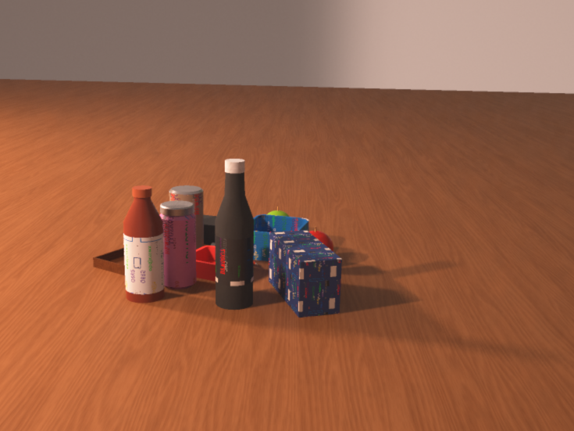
Query: Farther one, pixel x=313, y=142 or the bottle at pixel x=144, y=249?
Result: pixel x=313, y=142
Query: Camera-to-pixel x=315, y=261 range?
Result: 105.7 cm
Query: Compute the depth of the box at pixel x=304, y=273 in camera coordinates.
Result: 105.6 cm
Query: Give me the depth of pixel x=276, y=223.
Result: 144.7 cm
Query: The jar at pixel x=179, y=244 — depth?
Result: 115.1 cm
Query: depth of pixel x=446, y=275
Result: 127.8 cm
Query: How far from the camera would you say pixel x=315, y=309 is?
Result: 107.7 cm
